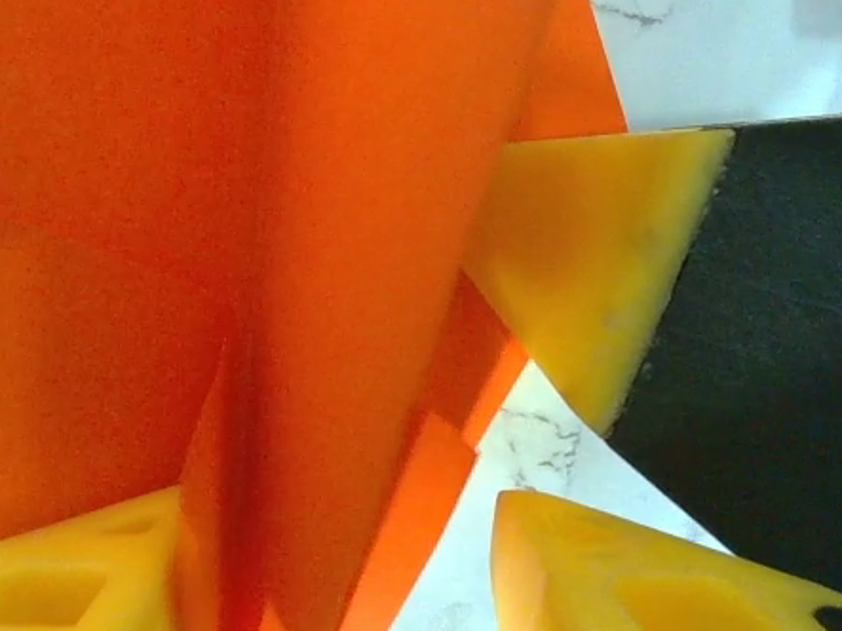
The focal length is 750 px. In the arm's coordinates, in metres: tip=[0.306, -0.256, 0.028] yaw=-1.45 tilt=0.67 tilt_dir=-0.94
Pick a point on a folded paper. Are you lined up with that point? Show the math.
Folded paper: at (221, 128)
Going straight down, the gripper lands at: (346, 517)
Error right in the picture ≈ -0.010 m
Error up in the picture ≈ 0.050 m
Picture right, in the arm's axes = (cos(yaw), sin(yaw)) = (cos(-1.45), sin(-1.45)) = (0.121, -0.993)
Picture up, in the arm's axes = (-sin(yaw), cos(yaw)) = (0.993, 0.121)
Move = error right · picture right + error up · picture up = -0.010 · (0.121, -0.993) + 0.050 · (0.993, 0.121) = (0.048, 0.016) m
Goal = tip + move = (0.306, -0.256) + (0.048, 0.016) = (0.354, -0.240) m
Distance to move = √(0.048² + 0.016²) = 0.051 m
Lined up (within 0.02 m)? 0.051 ≥ 0.02, so no
